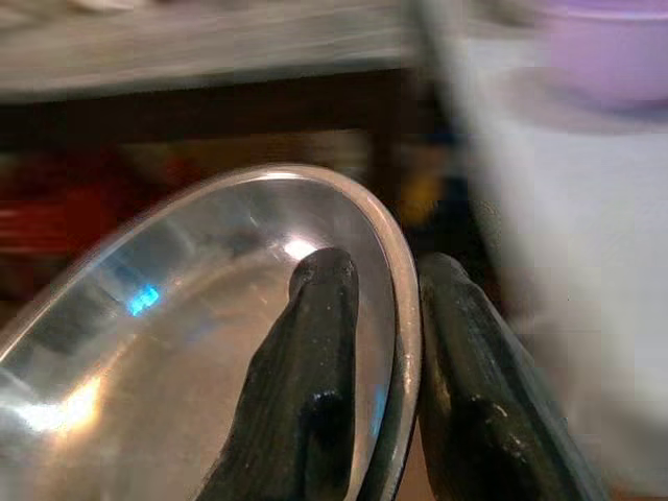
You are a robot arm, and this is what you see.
Depth reading at the steel plate at pixel (158,344)? In cm, please.
Answer:
From the viewpoint of this photo, the steel plate at pixel (158,344) is 17.8 cm away.
Depth estimate for the surface at (511,95), please. In cm, please.
Answer:
Along the camera's viewing axis, the surface at (511,95) is 33.9 cm out.
Say how far the steel plate at pixel (158,344) is from the surface at (548,336). In cm, please.
Answer:
From the steel plate at pixel (158,344) to the surface at (548,336) it is 16.3 cm.
Distance to the surface at (498,173) exceeds distance to the surface at (97,419) by how much? In cm, please.
Answer:
Measured from the camera, the surface at (498,173) sits behind the surface at (97,419) by 9.2 cm.
Looking at this photo, what's the depth of the surface at (548,336)? In cm, please.
Answer:
The depth of the surface at (548,336) is 17.5 cm.
What distance is there between the surface at (97,419) and the surface at (511,95)? In cm, please.
Answer:
The distance from the surface at (97,419) to the surface at (511,95) is 34.8 cm.
